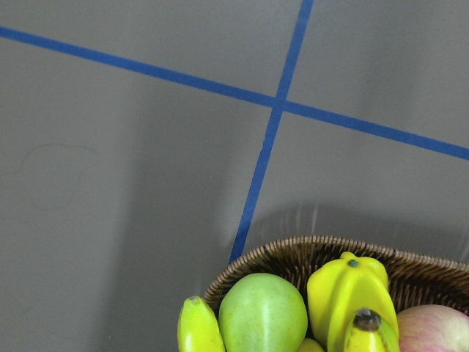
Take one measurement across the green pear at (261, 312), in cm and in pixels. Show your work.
Real span ≈ 6.0 cm
Edge pixels: (219, 312), (306, 312)
Span in pixels = 306 - 219 = 87 px
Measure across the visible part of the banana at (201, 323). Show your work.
Real span ≈ 2.6 cm
Edge pixels: (178, 323), (217, 323)
Span in pixels = 217 - 178 = 39 px
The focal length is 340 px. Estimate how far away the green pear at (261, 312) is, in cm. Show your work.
Distance = focal length × real span / span in pixels = 340 × 6.0 / 87 = 23.4 cm
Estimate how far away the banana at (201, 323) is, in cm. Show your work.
Distance = focal length × real span / span in pixels = 340 × 2.6 / 39 = 22.7 cm
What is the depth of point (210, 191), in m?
0.310
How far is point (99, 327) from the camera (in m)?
0.331
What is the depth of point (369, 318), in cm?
17.4
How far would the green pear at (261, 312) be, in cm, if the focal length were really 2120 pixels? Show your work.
Distance = focal length × real span / span in pixels = 2120 × 6.0 / 87 = 146.2 cm
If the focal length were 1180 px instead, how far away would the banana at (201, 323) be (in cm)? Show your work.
Distance = focal length × real span / span in pixels = 1180 × 2.6 / 39 = 78.7 cm
